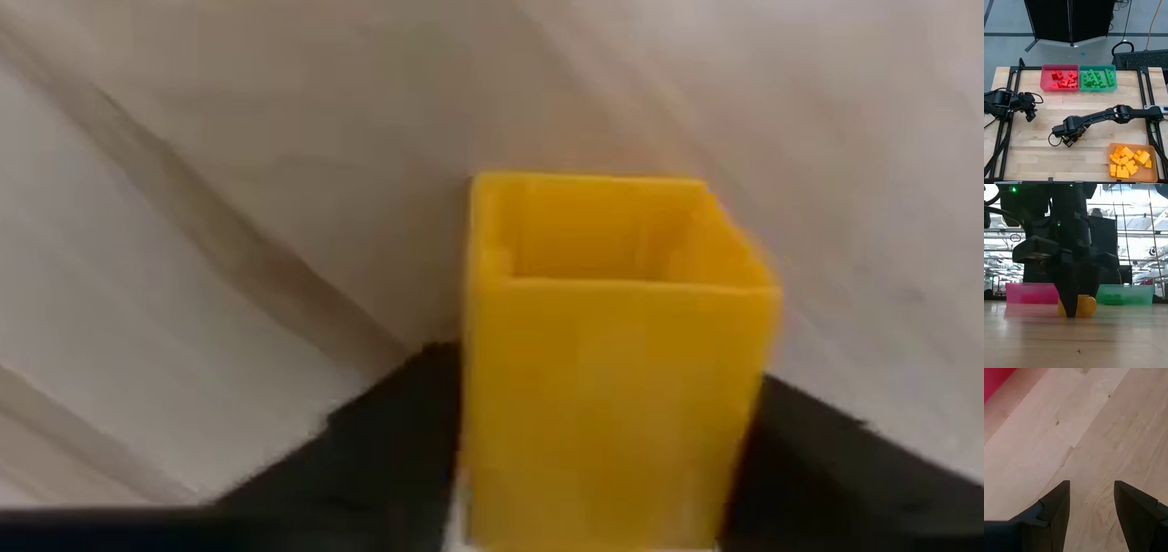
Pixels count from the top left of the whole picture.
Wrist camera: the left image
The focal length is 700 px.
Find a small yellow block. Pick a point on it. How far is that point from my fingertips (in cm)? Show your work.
Where the fingertips would meet: at (578, 357), depth ≈ 10.9 cm
Small yellow block: at (605, 355), depth ≈ 7.1 cm
Forward = object depth - fingertip depth = 7.1 - 10.9 = -3.8 cm
Right of the fingertips ≈ -0.1 cm
Down from the fingertips ≈ -0.7 cm
Total distance = √(forward² + right² + down²) = √((-3.8)² + (-0.1)² + (-0.7)²) = 3.9 cm
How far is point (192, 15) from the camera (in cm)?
8.1
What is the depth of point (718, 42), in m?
0.089
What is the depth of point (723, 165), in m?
0.097
